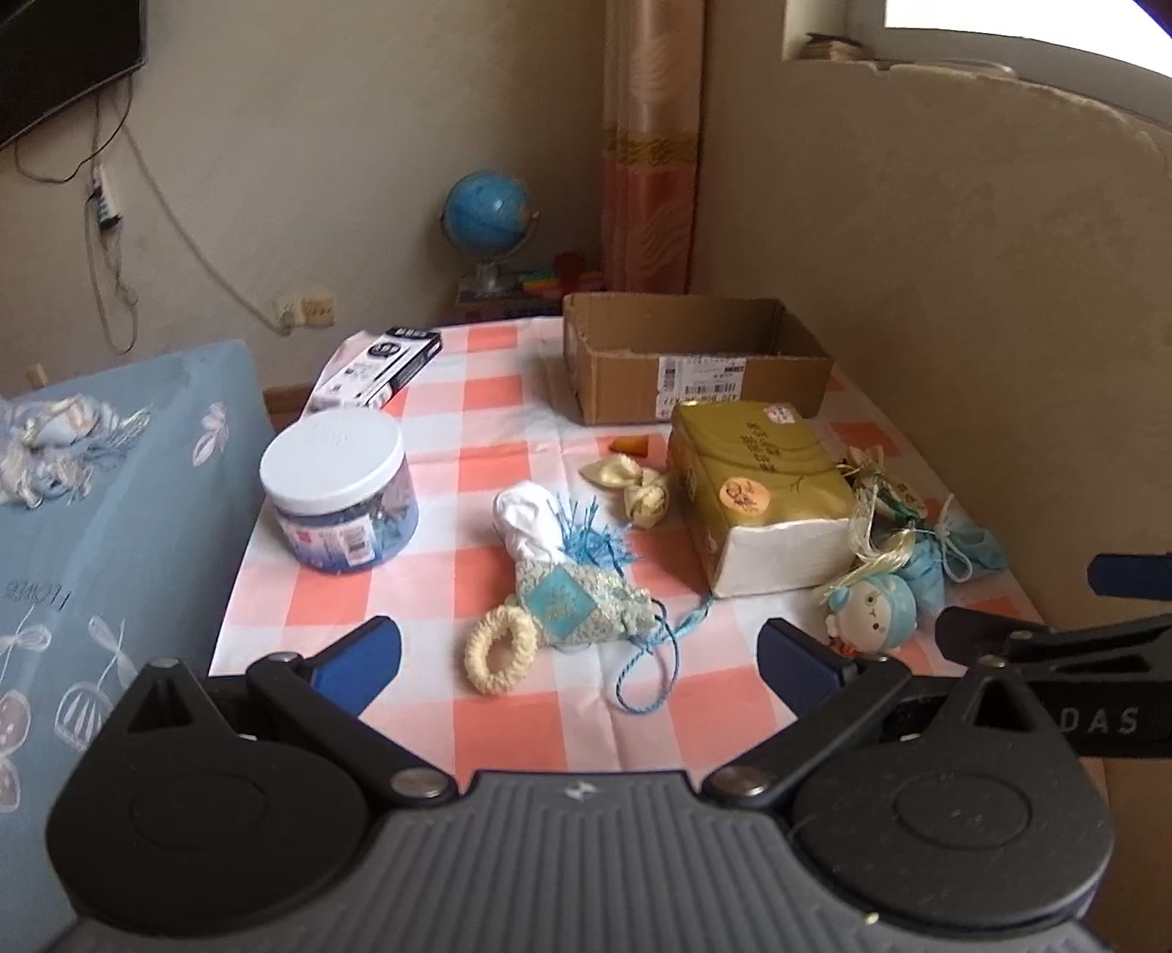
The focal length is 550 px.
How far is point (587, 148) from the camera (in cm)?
115.6
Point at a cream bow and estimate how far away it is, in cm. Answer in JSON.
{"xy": [637, 487], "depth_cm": 36.9}
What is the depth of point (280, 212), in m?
1.101
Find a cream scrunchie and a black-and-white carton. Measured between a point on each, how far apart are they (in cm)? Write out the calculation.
Cream scrunchie: pixel (502, 649), depth ≈ 28.8 cm
Black-and-white carton: pixel (377, 363), depth ≈ 50.9 cm
Gap in the image plane ≈ 26.7 cm
Depth gap = 50.9 - 28.8 = 22.1 cm
Straight-line distance = √(gap in the image plane² + depth gap²) = √(26.7² + 22.1²) = 34.7 cm
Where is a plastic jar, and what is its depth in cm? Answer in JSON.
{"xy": [337, 491], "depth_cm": 29.4}
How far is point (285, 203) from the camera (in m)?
1.088
